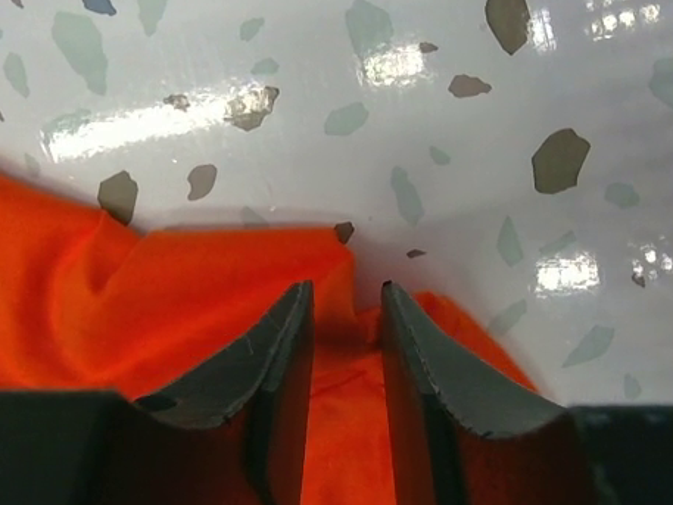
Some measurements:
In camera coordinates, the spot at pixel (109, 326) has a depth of 192 millimetres.
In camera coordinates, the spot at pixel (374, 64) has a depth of 162 millimetres.
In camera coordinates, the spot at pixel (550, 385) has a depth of 182 millimetres.
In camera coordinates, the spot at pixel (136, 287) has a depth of 184 millimetres.
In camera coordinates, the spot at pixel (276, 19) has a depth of 164 millimetres.
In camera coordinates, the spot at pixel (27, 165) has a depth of 197 millimetres.
